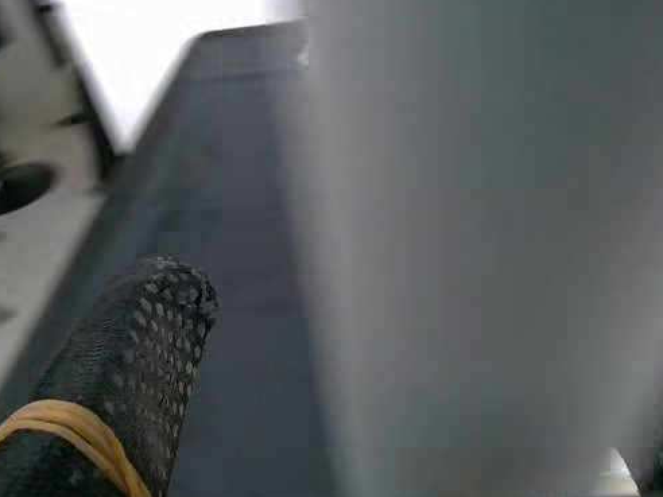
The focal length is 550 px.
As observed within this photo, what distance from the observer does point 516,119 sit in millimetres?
66

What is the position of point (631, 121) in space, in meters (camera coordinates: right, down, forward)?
(0.035, -0.015, 0.066)

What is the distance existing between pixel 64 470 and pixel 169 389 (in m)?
0.02

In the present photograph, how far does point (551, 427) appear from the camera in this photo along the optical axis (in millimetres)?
73

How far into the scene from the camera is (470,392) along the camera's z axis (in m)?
0.07

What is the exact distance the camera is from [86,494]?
0.06 meters

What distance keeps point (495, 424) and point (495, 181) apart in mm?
33

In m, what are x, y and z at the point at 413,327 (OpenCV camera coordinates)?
(0.010, 0.009, 0.065)

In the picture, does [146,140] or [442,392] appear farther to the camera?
[146,140]

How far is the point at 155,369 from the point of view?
0.240 ft

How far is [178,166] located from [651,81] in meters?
0.49

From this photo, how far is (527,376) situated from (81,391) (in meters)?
0.05

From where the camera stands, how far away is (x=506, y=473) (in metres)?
0.08

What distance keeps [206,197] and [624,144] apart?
0.43 m

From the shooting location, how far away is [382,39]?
0.223ft

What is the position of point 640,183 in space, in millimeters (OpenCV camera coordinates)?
(40, -8, 71)

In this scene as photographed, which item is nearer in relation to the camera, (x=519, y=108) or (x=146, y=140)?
(x=519, y=108)

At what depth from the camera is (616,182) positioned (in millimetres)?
70

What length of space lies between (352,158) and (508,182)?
2.1cm

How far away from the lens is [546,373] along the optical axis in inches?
2.64
